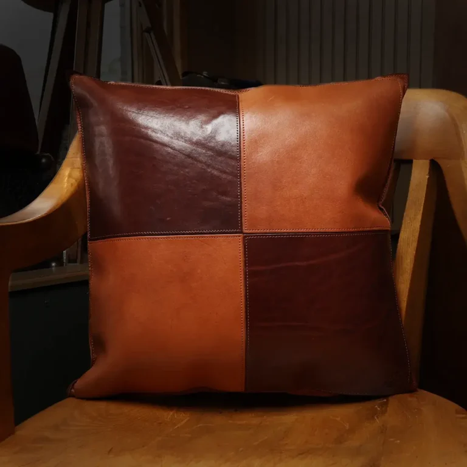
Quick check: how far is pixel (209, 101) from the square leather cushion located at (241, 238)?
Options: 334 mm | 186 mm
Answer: 186 mm
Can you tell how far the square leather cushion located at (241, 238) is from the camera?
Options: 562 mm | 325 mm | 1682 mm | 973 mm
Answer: 973 mm
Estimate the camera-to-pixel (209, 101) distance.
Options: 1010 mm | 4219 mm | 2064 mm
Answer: 1010 mm
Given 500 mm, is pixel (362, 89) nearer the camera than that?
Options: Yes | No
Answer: No
